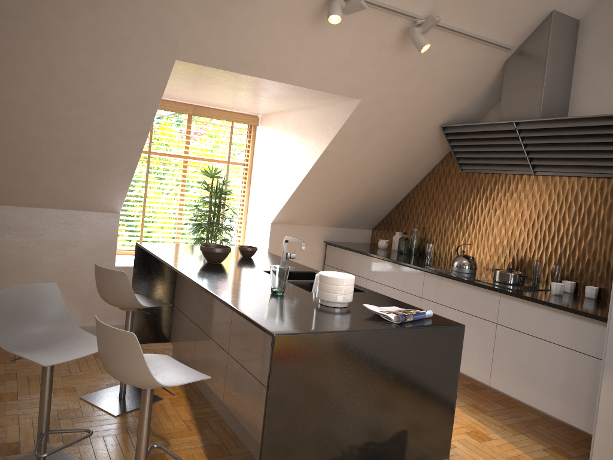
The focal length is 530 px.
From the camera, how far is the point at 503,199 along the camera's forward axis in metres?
4.40

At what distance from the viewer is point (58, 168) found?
3945mm

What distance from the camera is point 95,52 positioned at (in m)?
3.19

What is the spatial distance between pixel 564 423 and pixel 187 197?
385 cm

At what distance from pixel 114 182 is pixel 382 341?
282 centimetres

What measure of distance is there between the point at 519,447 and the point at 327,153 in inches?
102

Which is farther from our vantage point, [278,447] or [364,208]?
[364,208]

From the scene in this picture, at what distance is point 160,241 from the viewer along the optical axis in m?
5.32

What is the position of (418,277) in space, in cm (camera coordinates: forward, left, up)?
(435, -92, -57)

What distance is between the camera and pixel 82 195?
4.27 m

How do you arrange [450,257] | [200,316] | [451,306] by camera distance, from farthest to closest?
[450,257]
[451,306]
[200,316]

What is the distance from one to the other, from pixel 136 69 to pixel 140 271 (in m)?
1.57

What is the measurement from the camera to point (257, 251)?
4.31 metres

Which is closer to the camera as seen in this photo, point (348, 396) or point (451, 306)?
point (348, 396)

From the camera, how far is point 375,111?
167 inches

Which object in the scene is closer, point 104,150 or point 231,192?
point 104,150

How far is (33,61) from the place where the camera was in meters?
3.15

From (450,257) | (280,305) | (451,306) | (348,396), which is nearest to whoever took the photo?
(348,396)

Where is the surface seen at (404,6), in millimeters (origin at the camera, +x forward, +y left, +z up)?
(3449, -640, 1303)

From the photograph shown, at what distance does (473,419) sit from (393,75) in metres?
2.52

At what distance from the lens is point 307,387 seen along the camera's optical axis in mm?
2073

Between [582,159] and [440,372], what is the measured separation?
2.14 metres

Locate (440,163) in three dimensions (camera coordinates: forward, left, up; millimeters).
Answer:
(5078, -1281, 423)
